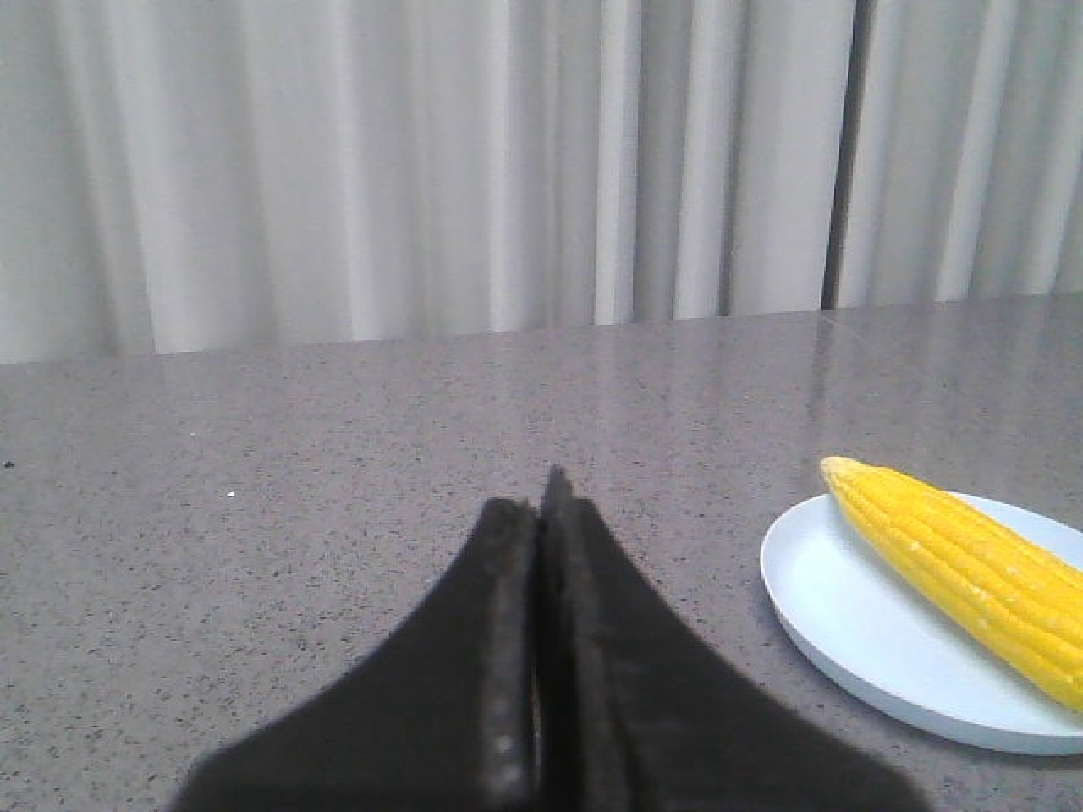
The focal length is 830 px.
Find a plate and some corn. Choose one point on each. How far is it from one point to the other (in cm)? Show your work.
Plate: pixel (855, 618), depth ≈ 39.6 cm
Corn: pixel (994, 582), depth ≈ 36.1 cm
Offset across the image ≈ 5.3 cm
Depth offset = 39.6 - 36.1 = 3.5 cm
Straight-line distance = sqrt(offset across the image^2 + depth offset^2) = sqrt(5.3^2 + 3.5^2) = 6.4 cm
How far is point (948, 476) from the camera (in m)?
0.53
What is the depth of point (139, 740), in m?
0.34
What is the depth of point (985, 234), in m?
0.89
